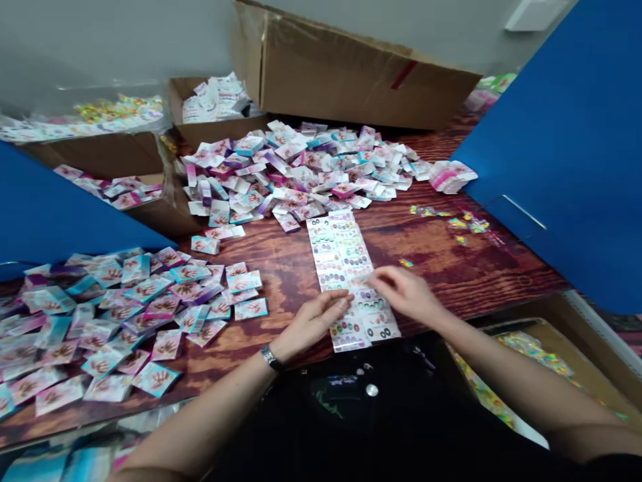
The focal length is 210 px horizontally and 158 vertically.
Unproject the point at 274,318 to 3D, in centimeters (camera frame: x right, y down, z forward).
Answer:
(-9.2, 20.4, 41.4)

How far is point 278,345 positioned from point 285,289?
0.178m

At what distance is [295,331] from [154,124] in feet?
2.674

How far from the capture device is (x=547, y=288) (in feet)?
1.572

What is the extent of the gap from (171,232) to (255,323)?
32.1 cm

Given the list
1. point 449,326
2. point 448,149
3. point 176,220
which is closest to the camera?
point 449,326

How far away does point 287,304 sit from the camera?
1.405ft

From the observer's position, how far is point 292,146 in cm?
53.1

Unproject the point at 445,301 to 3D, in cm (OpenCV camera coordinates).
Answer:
(26.7, 17.4, 44.7)

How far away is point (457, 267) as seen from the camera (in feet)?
1.629

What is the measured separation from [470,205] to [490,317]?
1.494 ft

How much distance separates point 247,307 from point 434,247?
18.33 inches

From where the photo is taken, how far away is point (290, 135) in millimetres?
548

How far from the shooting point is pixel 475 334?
0.275 metres

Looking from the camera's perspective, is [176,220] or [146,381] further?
[176,220]

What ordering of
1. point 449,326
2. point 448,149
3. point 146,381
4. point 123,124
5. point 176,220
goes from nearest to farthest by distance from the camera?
point 449,326
point 146,381
point 176,220
point 123,124
point 448,149

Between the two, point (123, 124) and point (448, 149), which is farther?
point (448, 149)

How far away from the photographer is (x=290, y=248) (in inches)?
19.95

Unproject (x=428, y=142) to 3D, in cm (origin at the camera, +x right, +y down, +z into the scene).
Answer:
(40.5, -49.3, 78.4)

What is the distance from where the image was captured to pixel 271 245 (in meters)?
0.511

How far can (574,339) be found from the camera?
725 mm

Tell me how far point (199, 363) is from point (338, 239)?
407 mm
